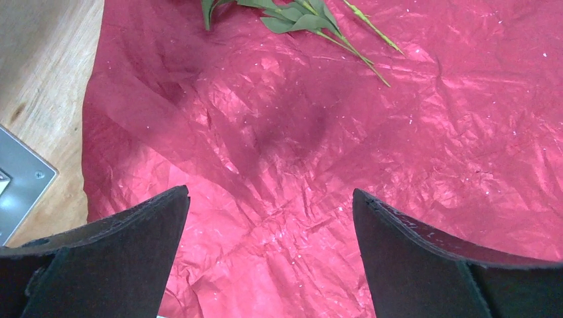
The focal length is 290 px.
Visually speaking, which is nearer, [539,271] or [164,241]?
[539,271]

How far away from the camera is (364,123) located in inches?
10.59

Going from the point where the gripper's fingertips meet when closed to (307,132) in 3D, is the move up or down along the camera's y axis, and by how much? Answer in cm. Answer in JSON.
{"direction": "up", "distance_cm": 4.4}

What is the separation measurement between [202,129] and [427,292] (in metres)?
0.233

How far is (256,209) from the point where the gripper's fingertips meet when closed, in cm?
13.5

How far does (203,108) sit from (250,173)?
0.075m

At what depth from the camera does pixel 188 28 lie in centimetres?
26.4

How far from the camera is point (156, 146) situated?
0.261m

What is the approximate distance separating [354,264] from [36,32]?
0.376m

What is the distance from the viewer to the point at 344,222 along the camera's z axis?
277 mm

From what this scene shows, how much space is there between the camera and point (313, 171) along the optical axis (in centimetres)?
27.4

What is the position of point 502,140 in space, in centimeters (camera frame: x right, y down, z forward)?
(20.4, -1.9, 26.1)

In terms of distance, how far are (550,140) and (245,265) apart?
30.8cm

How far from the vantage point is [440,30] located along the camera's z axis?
0.259 m

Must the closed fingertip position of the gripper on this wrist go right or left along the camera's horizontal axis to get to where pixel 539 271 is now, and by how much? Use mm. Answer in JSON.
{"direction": "right", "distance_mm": 45}

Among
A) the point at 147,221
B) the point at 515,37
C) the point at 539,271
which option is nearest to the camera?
the point at 539,271

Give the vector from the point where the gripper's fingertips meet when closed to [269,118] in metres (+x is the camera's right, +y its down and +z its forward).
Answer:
(-0.004, -0.058, 0.122)

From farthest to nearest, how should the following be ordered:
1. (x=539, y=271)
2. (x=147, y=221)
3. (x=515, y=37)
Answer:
(x=515, y=37), (x=147, y=221), (x=539, y=271)

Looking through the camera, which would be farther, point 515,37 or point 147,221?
point 515,37

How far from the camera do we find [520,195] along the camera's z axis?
10.51 inches

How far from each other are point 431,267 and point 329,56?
0.755ft

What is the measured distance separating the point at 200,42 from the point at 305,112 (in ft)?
0.384

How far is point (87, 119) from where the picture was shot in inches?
9.83

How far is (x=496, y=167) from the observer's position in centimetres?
26.4

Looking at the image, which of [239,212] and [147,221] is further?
[239,212]

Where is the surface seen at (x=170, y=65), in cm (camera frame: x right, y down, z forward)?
(-10.2, -8.8, 26.4)

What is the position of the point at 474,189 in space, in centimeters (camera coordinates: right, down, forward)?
(18.3, 2.7, 26.8)
